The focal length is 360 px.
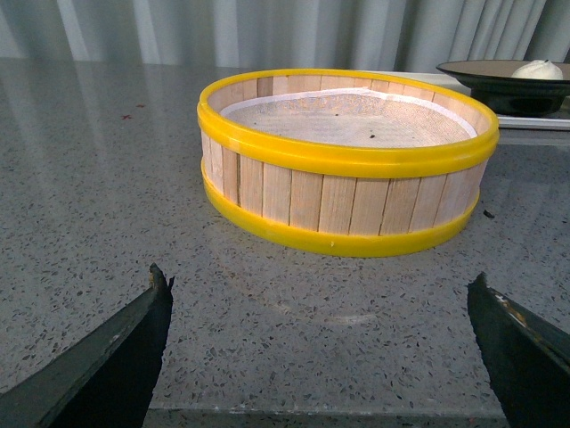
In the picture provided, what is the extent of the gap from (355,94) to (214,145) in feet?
0.671

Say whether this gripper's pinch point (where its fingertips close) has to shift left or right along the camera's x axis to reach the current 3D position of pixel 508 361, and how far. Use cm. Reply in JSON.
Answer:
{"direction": "right", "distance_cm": 4.4}

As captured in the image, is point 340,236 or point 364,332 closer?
point 364,332

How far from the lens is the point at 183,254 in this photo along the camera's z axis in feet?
0.680

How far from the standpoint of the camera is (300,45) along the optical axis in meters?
0.706

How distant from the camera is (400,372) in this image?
14.8cm

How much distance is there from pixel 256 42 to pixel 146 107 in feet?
1.159

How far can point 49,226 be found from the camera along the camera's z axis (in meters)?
0.225

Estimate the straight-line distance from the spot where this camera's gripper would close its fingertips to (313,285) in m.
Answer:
0.090

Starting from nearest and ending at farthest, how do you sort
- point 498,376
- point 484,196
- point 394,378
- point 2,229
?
point 498,376 → point 394,378 → point 2,229 → point 484,196

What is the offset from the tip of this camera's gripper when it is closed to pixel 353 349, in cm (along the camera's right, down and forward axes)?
(2.1, 3.6, 5.5)

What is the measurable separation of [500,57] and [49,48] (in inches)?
35.81

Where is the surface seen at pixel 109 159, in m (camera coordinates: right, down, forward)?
(-0.156, -0.054, 0.316)

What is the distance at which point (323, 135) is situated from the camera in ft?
1.016

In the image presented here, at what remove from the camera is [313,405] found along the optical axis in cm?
13.5

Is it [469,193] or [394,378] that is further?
[469,193]

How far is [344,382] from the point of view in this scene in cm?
14.3

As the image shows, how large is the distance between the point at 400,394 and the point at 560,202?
0.242 meters

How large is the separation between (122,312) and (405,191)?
0.507ft

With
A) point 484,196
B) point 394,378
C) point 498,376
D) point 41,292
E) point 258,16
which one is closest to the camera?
point 498,376

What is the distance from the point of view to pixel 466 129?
0.916 ft

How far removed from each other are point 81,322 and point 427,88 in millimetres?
326

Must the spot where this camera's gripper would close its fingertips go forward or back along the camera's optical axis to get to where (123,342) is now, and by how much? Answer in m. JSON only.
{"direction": "back", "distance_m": 0.028}

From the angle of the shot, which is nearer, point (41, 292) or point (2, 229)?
point (41, 292)

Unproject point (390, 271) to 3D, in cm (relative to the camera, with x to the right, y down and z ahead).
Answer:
(6.1, 3.0, 20.4)

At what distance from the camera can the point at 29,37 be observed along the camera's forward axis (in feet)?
2.293

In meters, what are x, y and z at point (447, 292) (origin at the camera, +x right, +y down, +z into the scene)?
(0.088, 0.039, 0.190)
